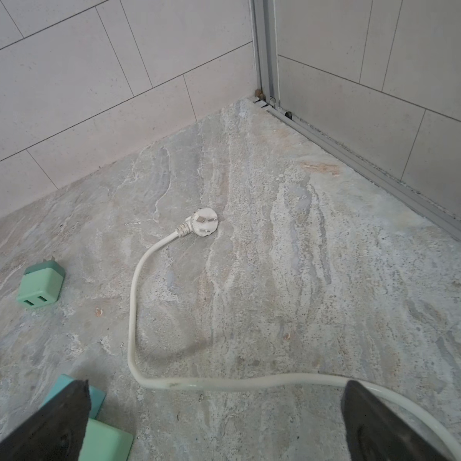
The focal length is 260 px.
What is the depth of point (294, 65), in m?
0.446
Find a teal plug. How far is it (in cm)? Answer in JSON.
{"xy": [41, 284], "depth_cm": 30.4}
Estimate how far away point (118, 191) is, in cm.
42.6
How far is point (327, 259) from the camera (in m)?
0.252
